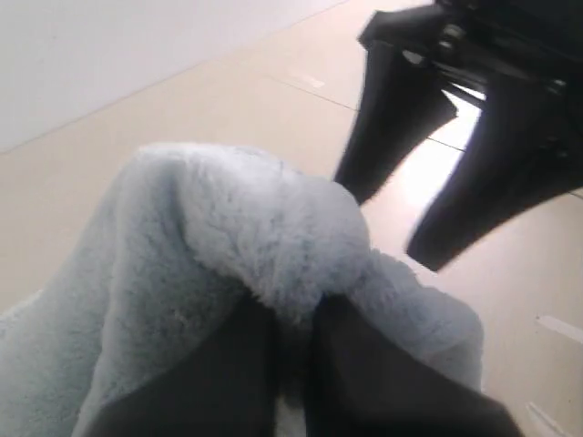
**Question:** Depth comparison between the spot at pixel x=90, y=39 and the spot at pixel x=360, y=369: which is farther?
**Answer:** spot at pixel x=90, y=39

**Question:** how far the spot at pixel x=299, y=319 from the spot at pixel x=90, y=39
Give it in m. Just the number.
**Answer:** 0.630

**Question:** Distance of the spot at pixel x=244, y=374 from the lens in m? Just the number.
**Answer:** 0.066

**Question:** In this picture, how far from the camera is the spot at pixel x=254, y=65 in m? Just the number.
**Answer:** 0.873

**Question:** How far does the camera sit from the spot at pixel x=547, y=308 in m? Just the number.
**Answer:** 0.489

**Question:** I'm trying to tell which is farther from the camera, the spot at pixel x=299, y=319 or the spot at pixel x=240, y=406.
**Answer:** spot at pixel x=299, y=319

